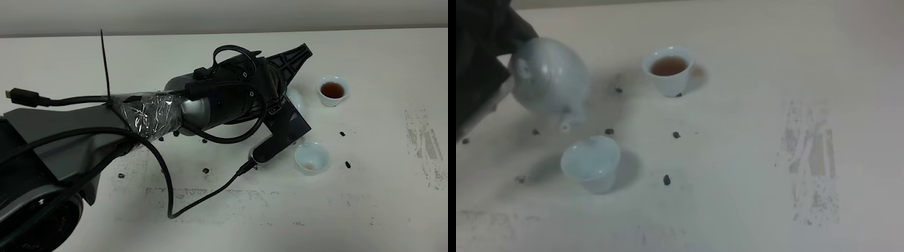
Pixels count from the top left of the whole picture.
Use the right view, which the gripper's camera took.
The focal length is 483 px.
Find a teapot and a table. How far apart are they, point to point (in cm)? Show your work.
Teapot: pixel (552, 73), depth ~ 40.7 cm
Table: pixel (725, 219), depth ~ 44.7 cm
Difference across the image ~ 19.5 cm
Depth difference = 44.7 - 40.7 = 4.0 cm
Total distance = sqrt(difference across the image**2 + depth difference**2) = sqrt(19.5**2 + 4.0**2) = 19.9 cm
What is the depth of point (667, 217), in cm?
45.9
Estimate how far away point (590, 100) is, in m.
0.594
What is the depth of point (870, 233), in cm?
41.6
